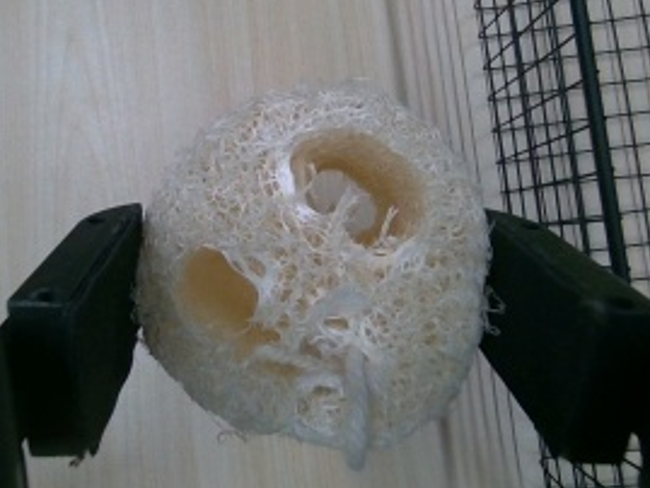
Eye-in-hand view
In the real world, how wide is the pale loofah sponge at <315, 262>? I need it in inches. about 2.2 in
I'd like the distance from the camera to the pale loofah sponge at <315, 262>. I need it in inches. about 3.1 in
